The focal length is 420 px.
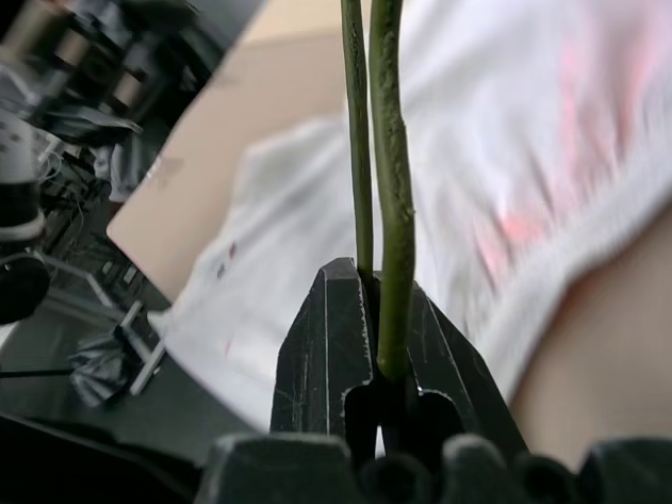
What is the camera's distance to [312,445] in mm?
50

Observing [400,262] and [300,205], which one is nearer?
[400,262]

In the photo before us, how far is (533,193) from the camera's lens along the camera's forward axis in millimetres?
230

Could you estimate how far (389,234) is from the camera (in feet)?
0.197

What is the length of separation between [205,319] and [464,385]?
0.354m

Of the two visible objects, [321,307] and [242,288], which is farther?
[242,288]

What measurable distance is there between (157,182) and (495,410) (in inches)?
25.43

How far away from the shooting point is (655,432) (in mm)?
167

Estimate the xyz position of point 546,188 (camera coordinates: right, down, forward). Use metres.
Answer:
(0.114, -0.035, 0.227)

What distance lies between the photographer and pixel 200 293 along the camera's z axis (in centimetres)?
41.3

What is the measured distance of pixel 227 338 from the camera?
0.349m

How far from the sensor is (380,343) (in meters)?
0.063

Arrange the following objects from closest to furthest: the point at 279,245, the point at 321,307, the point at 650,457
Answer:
the point at 650,457, the point at 321,307, the point at 279,245

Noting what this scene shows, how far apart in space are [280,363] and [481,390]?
0.103 feet

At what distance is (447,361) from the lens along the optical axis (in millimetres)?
64

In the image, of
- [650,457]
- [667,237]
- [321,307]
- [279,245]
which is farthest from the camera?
[279,245]

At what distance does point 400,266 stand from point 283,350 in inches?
0.99

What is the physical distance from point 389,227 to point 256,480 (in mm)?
36

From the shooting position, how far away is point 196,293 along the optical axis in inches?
16.40

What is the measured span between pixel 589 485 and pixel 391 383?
0.088 feet

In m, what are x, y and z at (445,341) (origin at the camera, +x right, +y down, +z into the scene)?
(0.018, 0.014, 0.068)

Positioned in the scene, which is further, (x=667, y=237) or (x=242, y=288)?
(x=242, y=288)

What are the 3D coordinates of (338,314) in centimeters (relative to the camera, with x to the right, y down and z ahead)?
(0.0, 1.0, 6.9)
